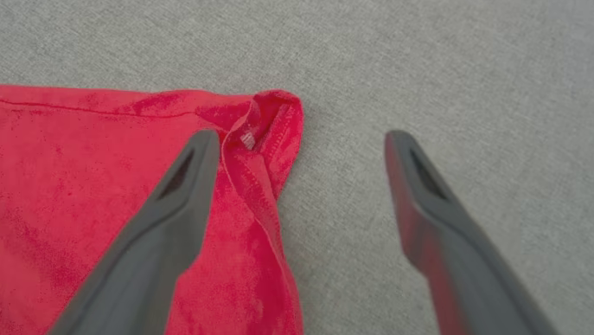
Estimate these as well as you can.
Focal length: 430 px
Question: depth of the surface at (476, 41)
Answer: 28.3 centimeters

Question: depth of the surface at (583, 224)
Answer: 26.1 centimeters

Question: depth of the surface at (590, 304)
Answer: 25.2 centimeters

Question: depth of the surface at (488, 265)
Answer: 7.3 centimeters

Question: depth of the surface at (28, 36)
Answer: 25.7 centimeters

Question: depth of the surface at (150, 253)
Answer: 7.8 centimeters

